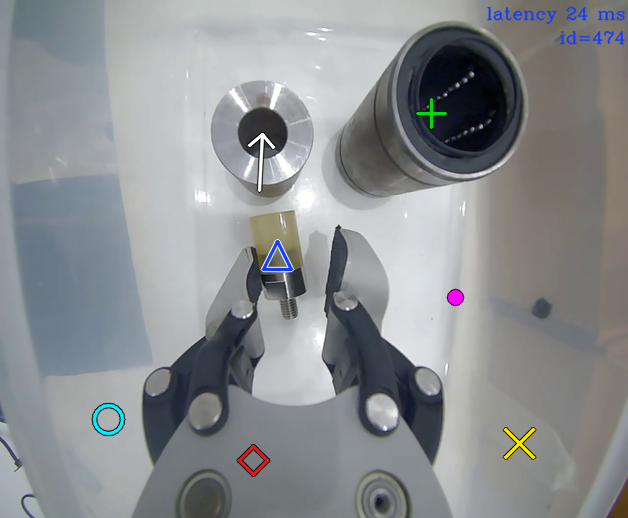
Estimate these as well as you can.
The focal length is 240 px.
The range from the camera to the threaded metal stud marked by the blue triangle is 5 in.
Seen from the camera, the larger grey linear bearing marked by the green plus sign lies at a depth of 4 in.
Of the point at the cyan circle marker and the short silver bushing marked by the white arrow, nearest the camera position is the short silver bushing marked by the white arrow.
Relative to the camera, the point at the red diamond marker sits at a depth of 2 in.
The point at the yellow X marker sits 5 in from the camera.
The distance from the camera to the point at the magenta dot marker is 6 in.
